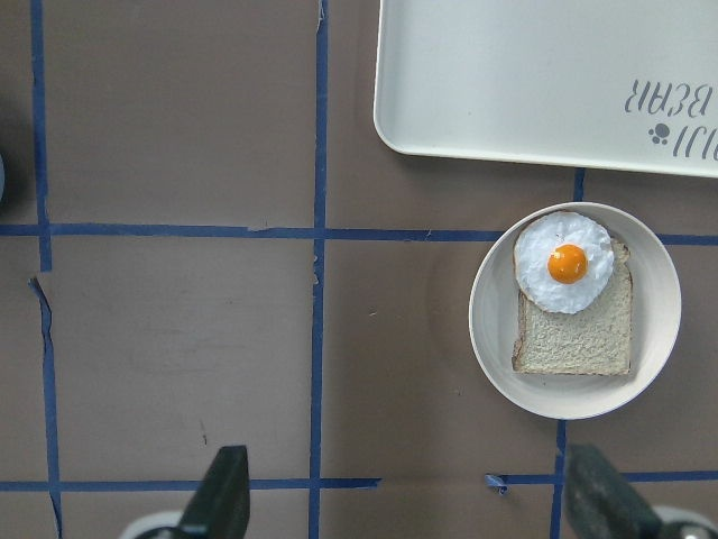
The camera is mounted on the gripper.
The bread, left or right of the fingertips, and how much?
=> 7.6 in right
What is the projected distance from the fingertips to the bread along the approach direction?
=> ~12.5 in
